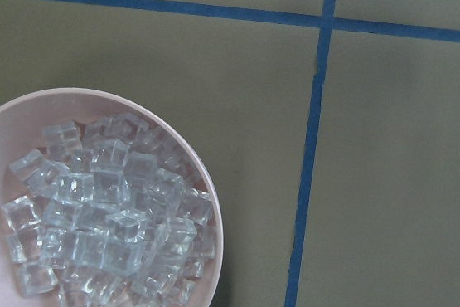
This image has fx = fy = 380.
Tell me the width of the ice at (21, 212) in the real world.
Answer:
2.4 centimeters
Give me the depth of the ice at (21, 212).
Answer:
31.1 centimeters
